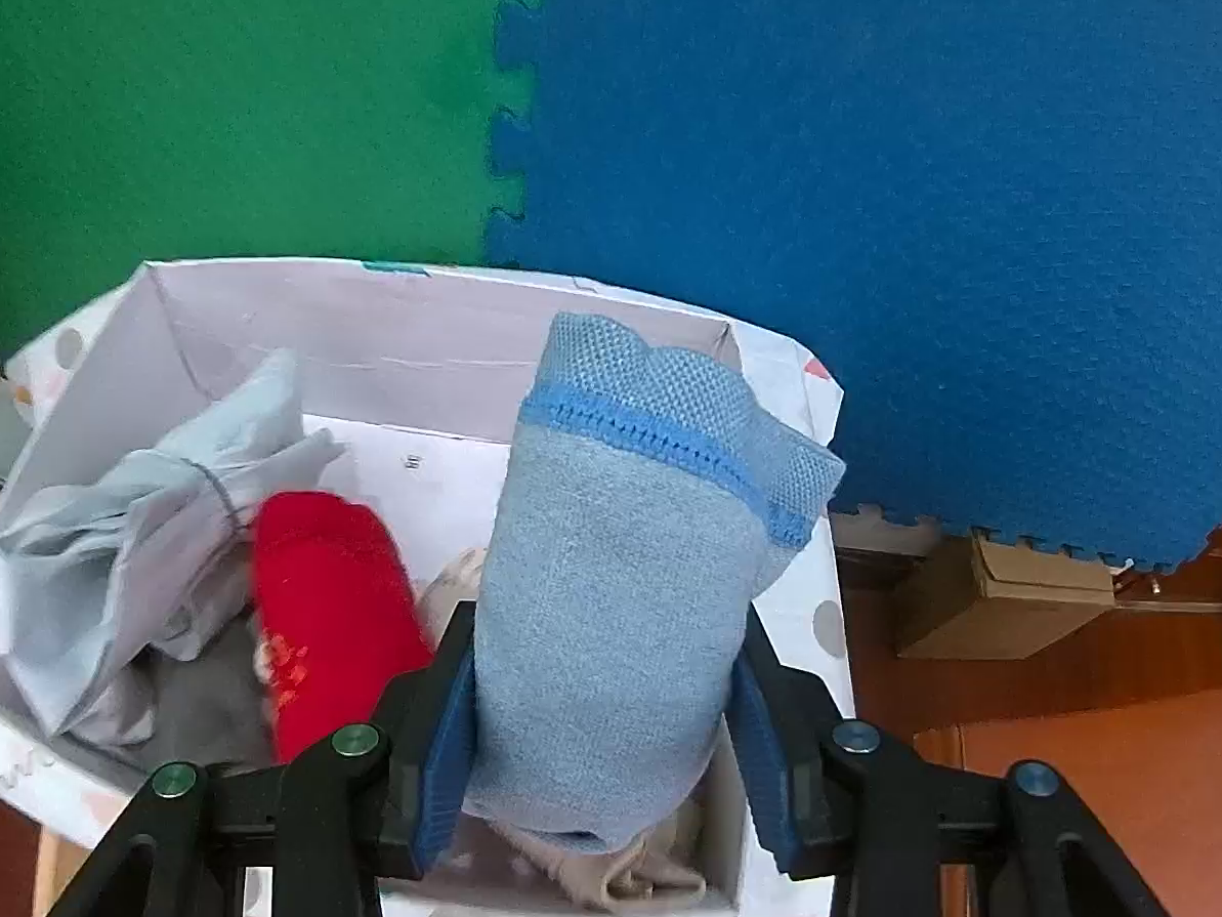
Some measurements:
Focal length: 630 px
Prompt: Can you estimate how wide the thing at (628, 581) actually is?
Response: About 4.4 cm.

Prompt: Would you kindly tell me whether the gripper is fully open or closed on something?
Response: Closed on something

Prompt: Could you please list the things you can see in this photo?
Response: There are several fabric items, including light blue, red, grey and beige ones, a white box with coloured spots, green and blue foam mats, a brown cardboard box and the gripper.

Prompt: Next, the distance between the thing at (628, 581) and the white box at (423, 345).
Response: About 22.0 cm.

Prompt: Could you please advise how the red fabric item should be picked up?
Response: Pinch it gently around its middle and lift it straight up so it doesn't snag on the items beside it.

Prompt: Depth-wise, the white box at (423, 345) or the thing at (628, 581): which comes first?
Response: The thing at (628, 581).

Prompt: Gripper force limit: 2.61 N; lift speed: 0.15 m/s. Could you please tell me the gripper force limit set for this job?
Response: 2.61 N

